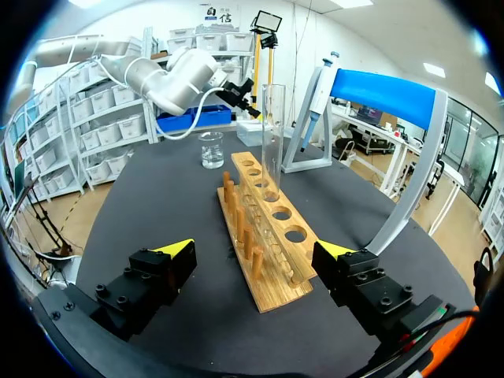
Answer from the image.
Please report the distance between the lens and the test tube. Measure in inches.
5.0 inches
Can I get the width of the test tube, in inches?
0.7 inches
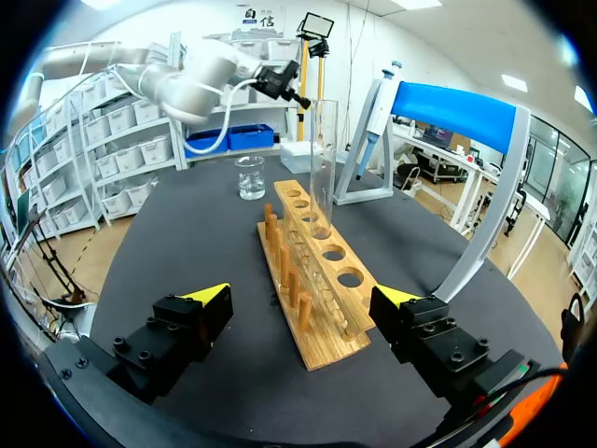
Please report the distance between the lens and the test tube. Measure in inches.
5.1 inches
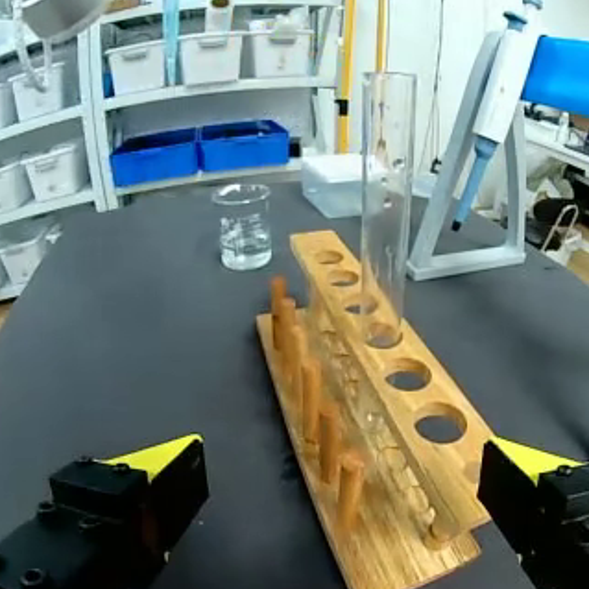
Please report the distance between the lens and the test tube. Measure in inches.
5.1 inches
